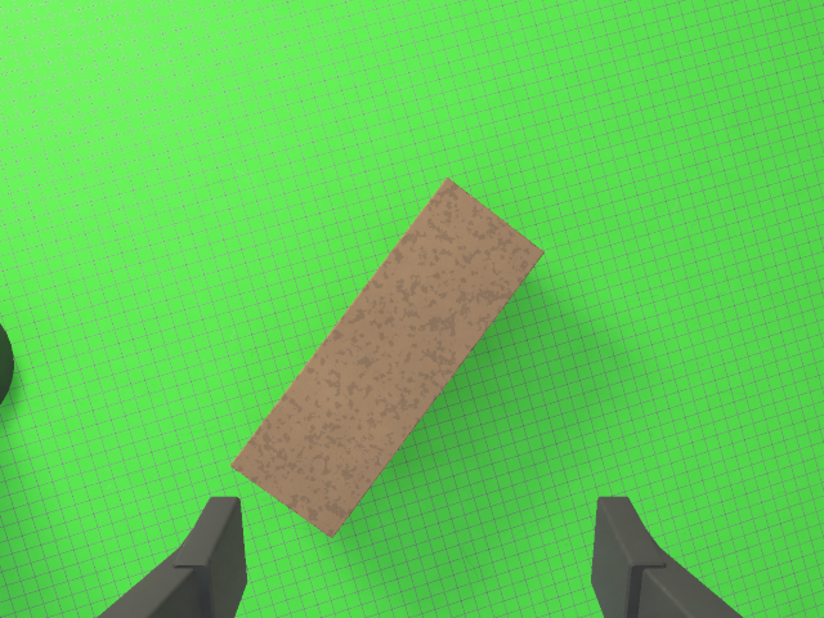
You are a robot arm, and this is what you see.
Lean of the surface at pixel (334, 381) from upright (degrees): 90
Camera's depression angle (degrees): 85
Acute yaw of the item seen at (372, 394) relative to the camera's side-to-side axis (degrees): 53
